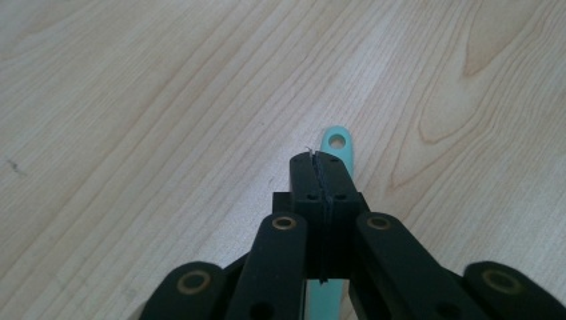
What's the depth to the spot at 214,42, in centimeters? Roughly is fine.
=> Roughly 17 cm.
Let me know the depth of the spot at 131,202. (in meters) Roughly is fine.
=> Looks like 0.15 m.
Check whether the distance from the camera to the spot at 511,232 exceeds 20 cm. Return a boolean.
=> False
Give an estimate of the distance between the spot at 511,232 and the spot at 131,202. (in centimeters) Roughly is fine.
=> About 18 cm, straight-line.
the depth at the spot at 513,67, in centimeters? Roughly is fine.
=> 15 cm.
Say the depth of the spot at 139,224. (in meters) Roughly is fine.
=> 0.15 m.
